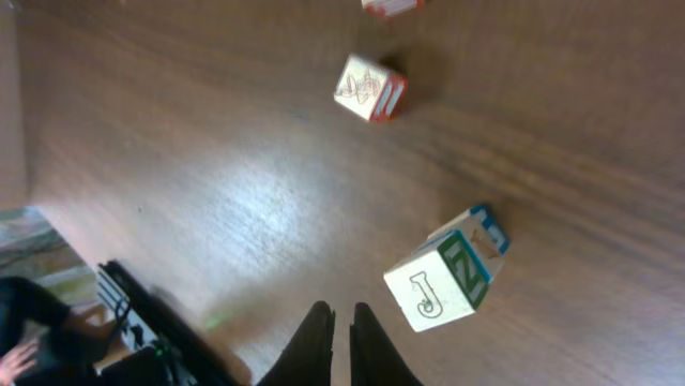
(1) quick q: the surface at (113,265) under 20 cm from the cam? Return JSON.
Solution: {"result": false}
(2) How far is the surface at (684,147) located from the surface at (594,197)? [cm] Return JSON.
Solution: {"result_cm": 4.1}
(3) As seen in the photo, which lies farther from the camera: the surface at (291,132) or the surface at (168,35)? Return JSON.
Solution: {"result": "surface at (168,35)"}
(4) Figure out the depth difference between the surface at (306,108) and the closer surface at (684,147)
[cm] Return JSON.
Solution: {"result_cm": 12.0}
